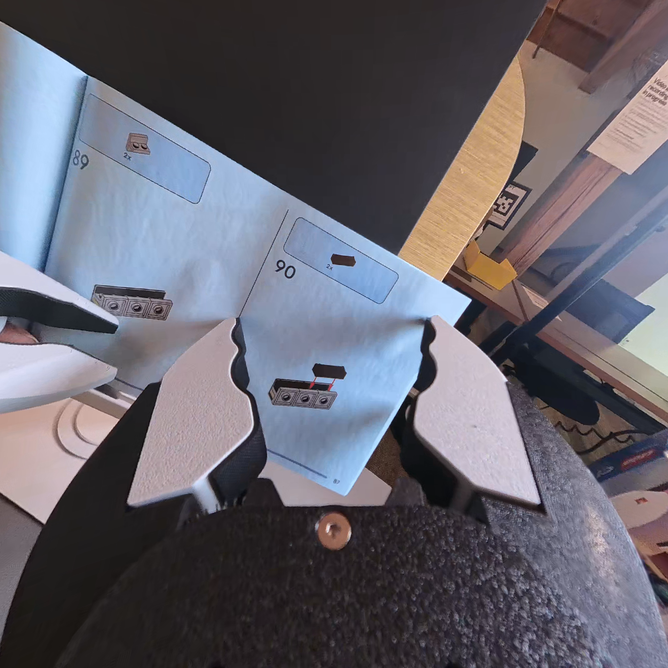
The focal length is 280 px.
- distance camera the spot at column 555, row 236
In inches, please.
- Roughly 73.1 inches.
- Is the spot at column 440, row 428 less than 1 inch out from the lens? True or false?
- False.
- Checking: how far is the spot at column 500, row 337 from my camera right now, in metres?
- Roughly 1.532 metres.
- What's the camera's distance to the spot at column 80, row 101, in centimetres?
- Roughly 11.3 centimetres.
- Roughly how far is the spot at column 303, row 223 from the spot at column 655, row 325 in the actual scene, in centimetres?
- Roughly 489.7 centimetres.
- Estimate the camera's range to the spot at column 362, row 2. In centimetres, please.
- Roughly 10.4 centimetres.
